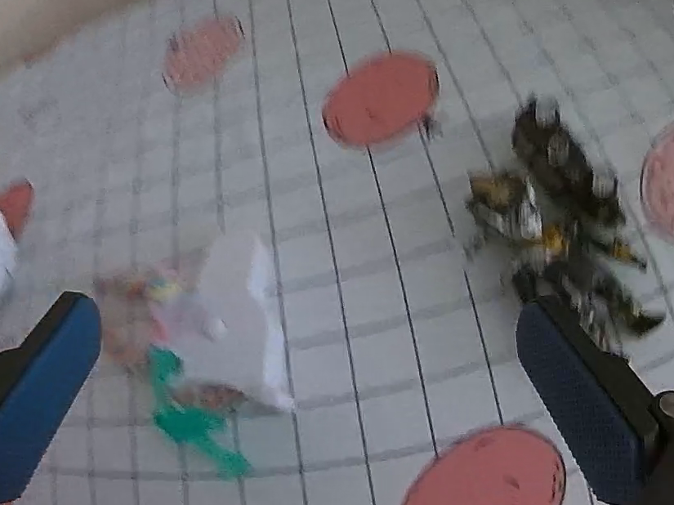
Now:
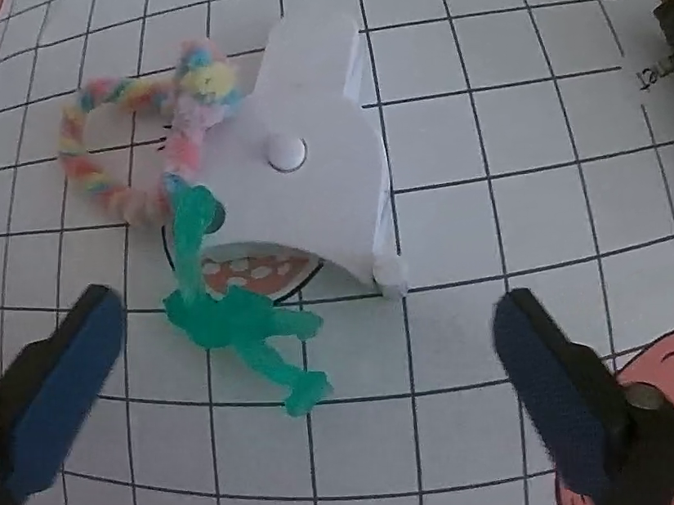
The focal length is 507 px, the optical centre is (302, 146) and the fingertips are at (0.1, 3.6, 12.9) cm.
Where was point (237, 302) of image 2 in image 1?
[193, 413]
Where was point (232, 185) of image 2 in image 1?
[186, 348]
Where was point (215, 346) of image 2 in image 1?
[182, 440]
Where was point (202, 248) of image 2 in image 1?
[170, 383]
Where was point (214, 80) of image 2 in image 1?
[166, 294]
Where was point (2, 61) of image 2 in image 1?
[38, 255]
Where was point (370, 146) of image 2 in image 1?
[261, 323]
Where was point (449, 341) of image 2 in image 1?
[323, 438]
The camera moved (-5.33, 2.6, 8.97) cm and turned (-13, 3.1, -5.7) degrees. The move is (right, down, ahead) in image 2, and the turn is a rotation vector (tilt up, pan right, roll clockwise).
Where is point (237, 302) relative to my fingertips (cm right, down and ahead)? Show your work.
In image 1: (193, 413)
Lens distortion: too large to triangulate
Depth by eye ≈ 13.2 cm
Right of the camera ≈ -1.8 cm
Down from the camera ≈ 4.2 cm
Offset = (right, down, depth) − fingertips = (-1.8, 4.2, 13.2) − (0.1, 3.6, 12.9) = (-1.9, 0.6, 0.3) cm
Between the fingers? yes
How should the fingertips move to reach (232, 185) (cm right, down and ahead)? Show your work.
In image 1: (186, 348)
Lens distortion: too large to triangulate
Depth by eye ≈ 13.6 cm
Right of the camera = (x − centre x) × depth / focal length = (232 − 302) × 13.6 / 507 = -1.9 cm
Down from the camera = (y − centre y) × depth / focal length = (185 − 146) × 13.6 / 507 = 1.0 cm
Offset = (right, down, depth) − fingertips = (-1.9, 1.0, 13.6) − (0.1, 3.6, 12.9) = (-2.0, -2.6, 0.7) cm
Between the fingers? no
